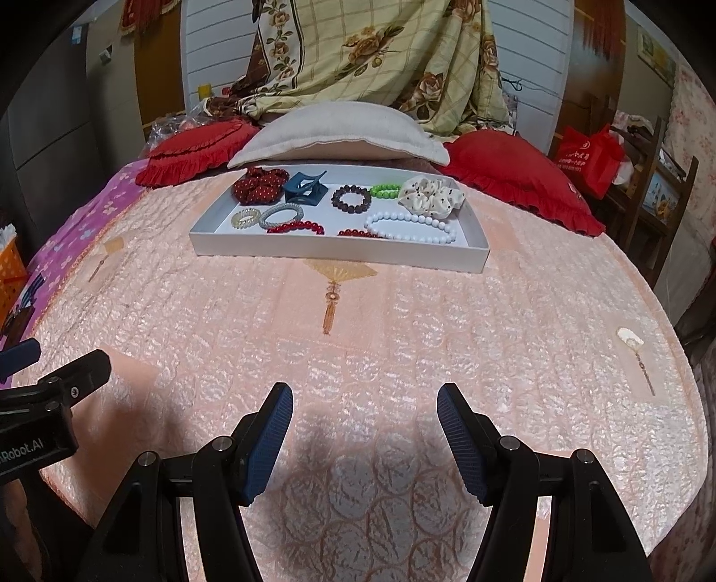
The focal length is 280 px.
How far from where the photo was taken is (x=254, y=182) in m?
0.36

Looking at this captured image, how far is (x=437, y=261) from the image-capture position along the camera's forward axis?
275 mm

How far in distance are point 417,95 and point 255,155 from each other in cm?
68.0

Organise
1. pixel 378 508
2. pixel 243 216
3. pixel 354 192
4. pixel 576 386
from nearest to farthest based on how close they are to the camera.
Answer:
pixel 378 508 < pixel 576 386 < pixel 243 216 < pixel 354 192

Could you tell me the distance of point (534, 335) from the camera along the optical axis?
22.9 centimetres

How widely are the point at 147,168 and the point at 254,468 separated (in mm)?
806

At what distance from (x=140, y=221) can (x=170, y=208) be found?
2.60 inches

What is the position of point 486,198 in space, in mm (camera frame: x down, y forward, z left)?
(-215, 427, -226)

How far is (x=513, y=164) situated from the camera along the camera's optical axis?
16.68 inches

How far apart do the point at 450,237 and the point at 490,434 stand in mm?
282

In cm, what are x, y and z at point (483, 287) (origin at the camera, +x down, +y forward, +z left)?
(-3.2, 26.9, -12.8)

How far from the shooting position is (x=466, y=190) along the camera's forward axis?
43.8 cm

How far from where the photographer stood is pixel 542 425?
0.559 ft

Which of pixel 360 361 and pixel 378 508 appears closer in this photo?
pixel 378 508

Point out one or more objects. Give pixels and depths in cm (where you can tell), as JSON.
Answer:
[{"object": "dark bead bracelet", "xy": [352, 198]}, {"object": "cream scrunchie", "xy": [432, 197], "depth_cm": 33.8}, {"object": "grey pillow", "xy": [334, 130], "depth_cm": 41.9}, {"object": "peach quilt", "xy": [402, 314], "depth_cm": 23.9}, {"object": "red bead bracelet", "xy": [298, 225]}, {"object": "green bead bracelet", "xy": [385, 191]}]

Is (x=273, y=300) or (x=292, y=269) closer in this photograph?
(x=273, y=300)

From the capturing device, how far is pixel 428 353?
0.21 m

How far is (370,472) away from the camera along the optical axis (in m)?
0.15
